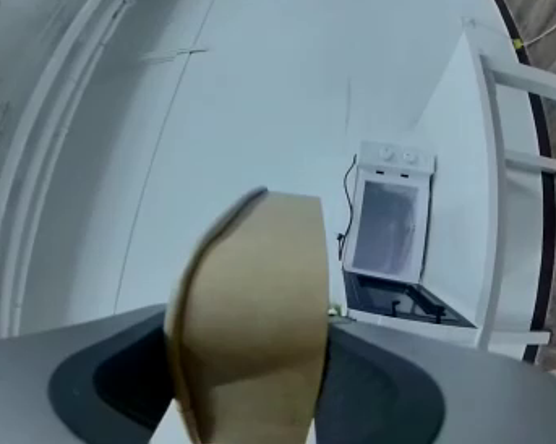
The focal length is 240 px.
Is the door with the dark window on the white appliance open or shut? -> Shut
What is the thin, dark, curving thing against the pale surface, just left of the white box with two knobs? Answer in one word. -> Cable
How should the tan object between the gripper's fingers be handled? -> Keep a steady grip on it and move it slowly so it doesn't slip out.
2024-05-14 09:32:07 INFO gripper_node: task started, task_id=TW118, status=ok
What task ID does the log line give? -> TW118
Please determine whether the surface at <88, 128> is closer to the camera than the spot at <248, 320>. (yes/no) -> no
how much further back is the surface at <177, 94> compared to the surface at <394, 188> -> 0.65 m
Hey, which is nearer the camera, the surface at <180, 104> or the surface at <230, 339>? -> the surface at <230, 339>
